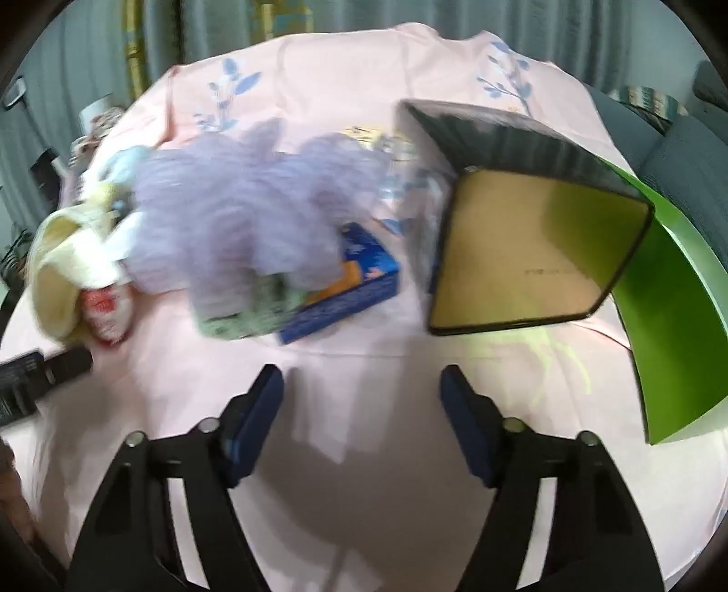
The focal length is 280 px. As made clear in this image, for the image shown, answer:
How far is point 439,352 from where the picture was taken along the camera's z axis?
0.378 ft

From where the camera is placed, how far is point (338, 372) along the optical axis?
109mm

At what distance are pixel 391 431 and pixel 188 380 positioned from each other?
0.286ft

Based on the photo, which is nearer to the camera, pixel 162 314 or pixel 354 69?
pixel 162 314

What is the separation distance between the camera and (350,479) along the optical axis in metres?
0.079

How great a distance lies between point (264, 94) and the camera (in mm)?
410

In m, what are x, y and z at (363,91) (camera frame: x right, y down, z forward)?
(-0.005, -0.382, 0.411)

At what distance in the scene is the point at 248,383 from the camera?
10.3 centimetres

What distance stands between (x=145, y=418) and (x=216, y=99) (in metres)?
0.611

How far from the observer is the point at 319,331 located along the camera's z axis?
12.2 centimetres

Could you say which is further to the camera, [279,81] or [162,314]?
[279,81]

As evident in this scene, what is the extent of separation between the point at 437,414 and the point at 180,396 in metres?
0.105

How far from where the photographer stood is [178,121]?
1.391 feet

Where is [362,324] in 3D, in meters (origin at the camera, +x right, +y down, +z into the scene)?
(-0.002, 0.011, 0.125)

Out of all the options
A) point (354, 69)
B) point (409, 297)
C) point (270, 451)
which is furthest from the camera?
point (354, 69)

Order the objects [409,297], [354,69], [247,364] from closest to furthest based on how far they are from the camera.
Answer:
1. [247,364]
2. [409,297]
3. [354,69]

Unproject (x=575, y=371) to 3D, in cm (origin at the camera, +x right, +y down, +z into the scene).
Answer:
(9.8, 3.3, 10.1)

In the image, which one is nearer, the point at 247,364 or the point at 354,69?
the point at 247,364

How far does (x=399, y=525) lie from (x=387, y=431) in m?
0.035

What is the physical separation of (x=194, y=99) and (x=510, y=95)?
0.649m

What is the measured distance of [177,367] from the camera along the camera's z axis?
0.104 metres

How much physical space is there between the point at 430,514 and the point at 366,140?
0.326 meters

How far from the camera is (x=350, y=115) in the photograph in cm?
40.8
